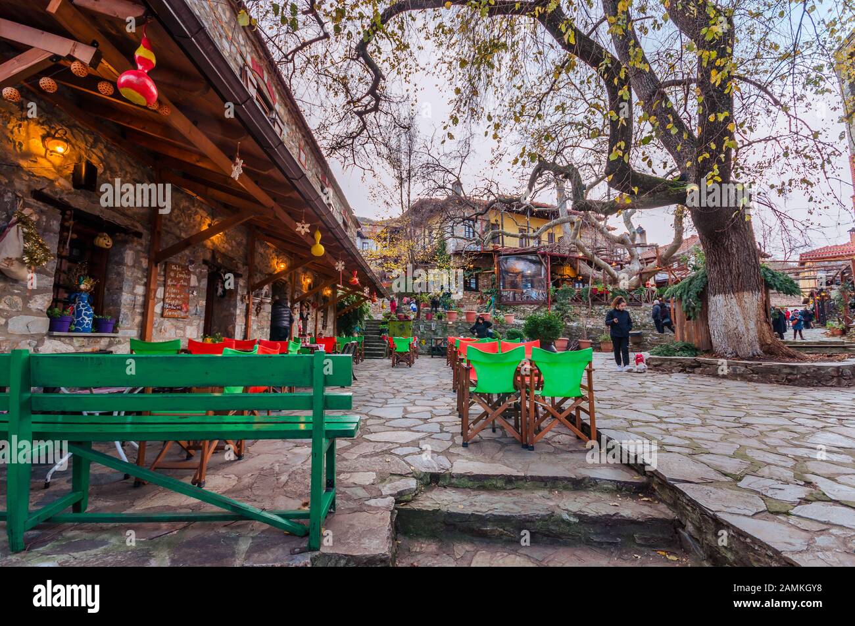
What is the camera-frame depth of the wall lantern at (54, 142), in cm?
321.1
